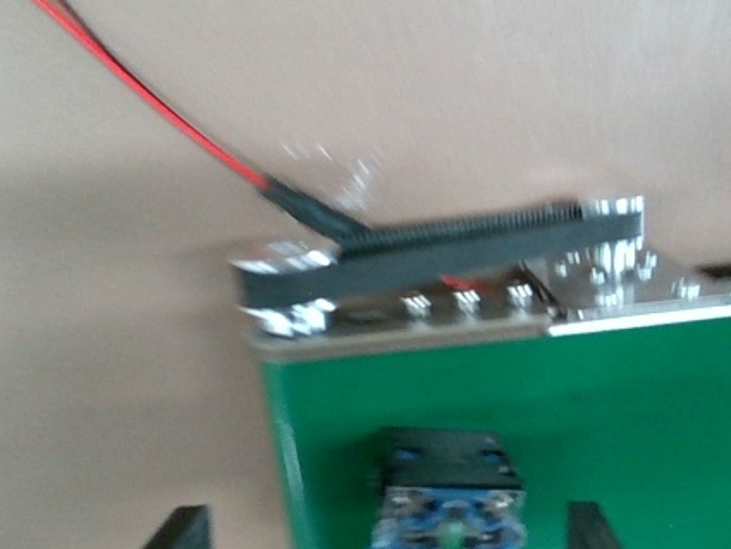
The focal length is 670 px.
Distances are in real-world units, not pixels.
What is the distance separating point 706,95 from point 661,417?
0.12m

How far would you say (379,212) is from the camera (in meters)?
0.24

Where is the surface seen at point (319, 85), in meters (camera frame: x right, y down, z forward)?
(-0.015, -0.063, 0.225)

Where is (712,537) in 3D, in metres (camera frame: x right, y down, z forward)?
(0.108, 0.082, 0.196)

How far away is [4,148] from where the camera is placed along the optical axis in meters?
0.23

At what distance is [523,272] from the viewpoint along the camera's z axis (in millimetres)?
195

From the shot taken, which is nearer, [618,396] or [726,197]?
[618,396]

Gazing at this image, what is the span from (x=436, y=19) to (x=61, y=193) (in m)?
0.14

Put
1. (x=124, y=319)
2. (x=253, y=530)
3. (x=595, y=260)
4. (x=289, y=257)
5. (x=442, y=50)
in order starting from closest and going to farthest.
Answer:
1. (x=289, y=257)
2. (x=595, y=260)
3. (x=442, y=50)
4. (x=124, y=319)
5. (x=253, y=530)

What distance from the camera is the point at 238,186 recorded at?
234mm

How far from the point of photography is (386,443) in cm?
18.6

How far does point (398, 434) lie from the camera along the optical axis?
0.18 metres

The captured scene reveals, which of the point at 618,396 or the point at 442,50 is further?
the point at 442,50

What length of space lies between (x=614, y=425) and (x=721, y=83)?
0.429 feet

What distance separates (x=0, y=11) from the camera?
0.22 m

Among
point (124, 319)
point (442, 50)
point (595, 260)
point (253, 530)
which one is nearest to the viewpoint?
point (595, 260)

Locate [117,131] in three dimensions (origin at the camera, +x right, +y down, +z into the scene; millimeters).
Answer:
(-81, -47, 229)

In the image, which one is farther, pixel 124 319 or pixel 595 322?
pixel 124 319

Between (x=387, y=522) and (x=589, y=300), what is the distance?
83 millimetres

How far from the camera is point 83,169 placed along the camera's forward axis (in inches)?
9.14

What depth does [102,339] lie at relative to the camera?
0.25 meters

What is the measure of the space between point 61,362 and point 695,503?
22.1 centimetres

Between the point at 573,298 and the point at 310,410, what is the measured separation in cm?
8.1
